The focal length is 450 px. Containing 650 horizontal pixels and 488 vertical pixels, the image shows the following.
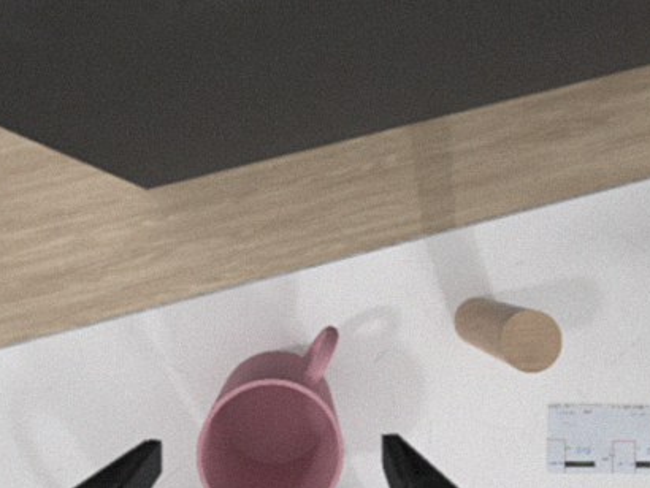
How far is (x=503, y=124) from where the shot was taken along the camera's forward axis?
51.80 inches

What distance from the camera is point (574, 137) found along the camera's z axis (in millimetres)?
1330

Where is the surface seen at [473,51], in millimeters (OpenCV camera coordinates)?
(266, -347, 821)

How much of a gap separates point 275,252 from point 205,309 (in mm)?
915

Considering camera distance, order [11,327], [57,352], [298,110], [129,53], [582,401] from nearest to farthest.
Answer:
[57,352] < [582,401] < [129,53] < [298,110] < [11,327]

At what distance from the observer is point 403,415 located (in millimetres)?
358

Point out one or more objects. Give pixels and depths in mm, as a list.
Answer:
- cylinder (509, 333): 282 mm
- card (600, 439): 368 mm
- mug (273, 438): 347 mm

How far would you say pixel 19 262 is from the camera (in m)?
1.215

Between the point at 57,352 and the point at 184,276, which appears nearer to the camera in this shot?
the point at 57,352

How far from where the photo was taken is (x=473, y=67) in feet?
3.001

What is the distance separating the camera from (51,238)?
1.222 metres

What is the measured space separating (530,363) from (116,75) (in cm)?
55.4

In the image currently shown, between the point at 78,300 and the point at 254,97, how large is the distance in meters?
0.827

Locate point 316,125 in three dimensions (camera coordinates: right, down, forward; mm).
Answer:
(-22, -272, 1042)

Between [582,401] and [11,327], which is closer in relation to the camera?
[582,401]

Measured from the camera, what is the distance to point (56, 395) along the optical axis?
0.340 m

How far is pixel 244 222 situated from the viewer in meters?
1.259

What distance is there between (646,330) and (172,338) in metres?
0.379
